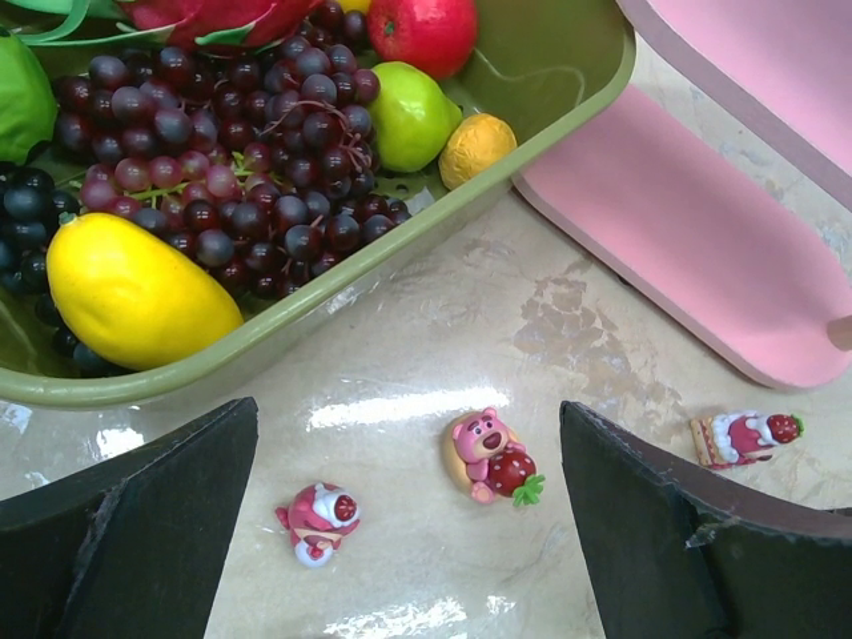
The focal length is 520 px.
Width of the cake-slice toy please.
4.0cm
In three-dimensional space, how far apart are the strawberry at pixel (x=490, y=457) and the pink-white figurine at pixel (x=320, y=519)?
11.5cm
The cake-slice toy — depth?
39.1cm
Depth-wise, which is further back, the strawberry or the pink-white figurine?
the strawberry
